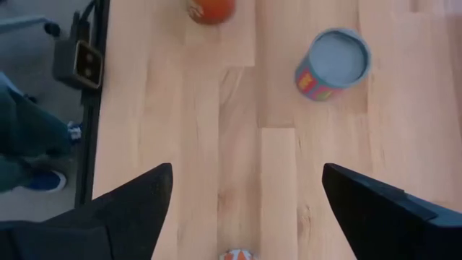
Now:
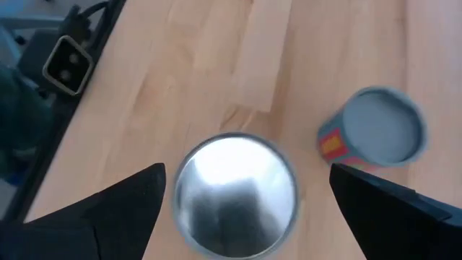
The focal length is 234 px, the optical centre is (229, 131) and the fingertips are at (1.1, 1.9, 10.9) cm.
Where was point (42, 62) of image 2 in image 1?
[72, 64]
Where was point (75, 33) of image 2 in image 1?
[82, 36]
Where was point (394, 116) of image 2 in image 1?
[346, 48]
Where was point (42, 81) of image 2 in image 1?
[71, 81]
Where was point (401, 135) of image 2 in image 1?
[353, 61]
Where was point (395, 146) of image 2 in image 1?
[350, 70]
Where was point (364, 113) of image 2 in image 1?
[324, 51]
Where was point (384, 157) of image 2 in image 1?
[343, 80]
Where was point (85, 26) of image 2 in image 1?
[87, 28]
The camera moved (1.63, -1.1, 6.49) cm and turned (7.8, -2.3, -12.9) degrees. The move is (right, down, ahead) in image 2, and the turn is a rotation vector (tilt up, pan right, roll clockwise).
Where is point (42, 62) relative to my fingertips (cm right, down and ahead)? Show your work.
Match in image 1: (72, 64)
Lens distortion: small
Without the rotation = (72, 64) rotated by (-7.8, 2.3, 12.9) degrees = (105, 68)
Disparity in x = 105 - 42 = 63 px
Pixels from centre = 105 - 229 = -124 px
Depth = (focal length · move right - pixels from centre · move ahead) / disparity = (234 · 1.63 - (-124) · 6.49) / 63 = (381.42 - (-804.76)) / 63 = 1186.18 / 63 = 18.8 cm
Right of the camera ≈ -15.1 cm
Down from the camera ≈ -5.7 cm
Offset = (right, down, depth) - fingertips = (-15.1, -5.7, 18.8) - (1.1, 1.9, 10.9) = (-16.2, -7.6, 7.9) cm
Would closing now pinch that exact spot? no
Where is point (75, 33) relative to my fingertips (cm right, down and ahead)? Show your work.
Match in image 1: (82, 36)
Lens distortion: small
Without the rotation = (82, 36) rotated by (-7.8, 2.3, 12.9) degrees = (121, 46)
Disparity in x = 121 - 75 = 46 px
Pixels from centre = 121 - 229 = -108 px
Depth = (focal length · move right - pixels from centre · move ahead) / disparity = (234 · 1.63 - (-108) · 6.49) / 46 = (381.42 - (-700.92)) / 46 = 1082.34 / 46 = 23.5 cm
Right of the camera ≈ -15.6 cm
Down from the camera ≈ -10.0 cm
Offset = (right, down, depth) - fingertips = (-15.6, -10.0, 23.5) - (1.1, 1.9, 10.9) = (-16.7, -11.9, 12.6) cm
Would closing now pinch that exact spot? no
